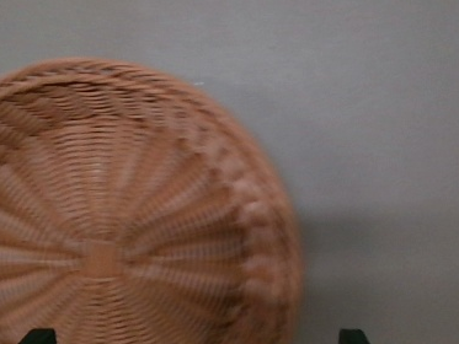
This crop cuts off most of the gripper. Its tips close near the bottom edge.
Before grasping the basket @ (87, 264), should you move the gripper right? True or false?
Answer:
false
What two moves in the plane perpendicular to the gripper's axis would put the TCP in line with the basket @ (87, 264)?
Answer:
4.0 inches left / 1.7 inches down
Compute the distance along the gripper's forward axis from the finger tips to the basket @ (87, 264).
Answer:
7.9 inches
